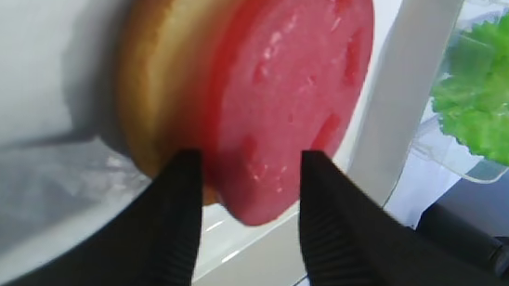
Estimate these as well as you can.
Work out where to send the fingers, relative to themselves, to reach the tomato slice at (293, 81). Use cm.
1.1 cm right, then 2.3 cm up, then 1.6 cm forward
